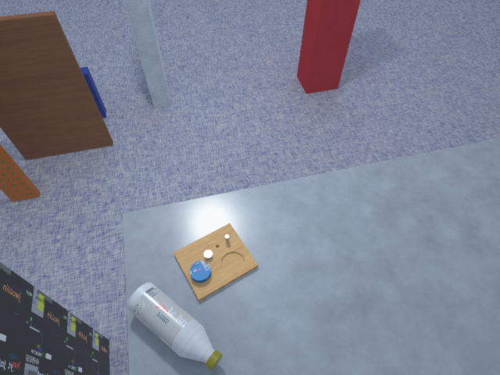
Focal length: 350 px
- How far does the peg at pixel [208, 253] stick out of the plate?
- 0.010 m
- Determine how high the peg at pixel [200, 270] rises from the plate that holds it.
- 0.014 m
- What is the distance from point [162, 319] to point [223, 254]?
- 0.180 m
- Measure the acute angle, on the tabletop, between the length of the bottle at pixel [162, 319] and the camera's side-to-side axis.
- 37 deg
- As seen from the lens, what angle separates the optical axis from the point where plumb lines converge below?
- 36 deg
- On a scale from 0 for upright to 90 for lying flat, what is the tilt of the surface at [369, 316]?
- 90 deg
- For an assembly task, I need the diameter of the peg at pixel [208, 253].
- 0.018 m
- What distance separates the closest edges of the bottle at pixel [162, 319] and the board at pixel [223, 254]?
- 0.037 m
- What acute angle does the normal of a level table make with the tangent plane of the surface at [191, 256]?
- 90 deg
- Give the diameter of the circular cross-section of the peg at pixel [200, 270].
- 0.041 m
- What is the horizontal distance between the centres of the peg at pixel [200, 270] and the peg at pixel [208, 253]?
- 0.040 m
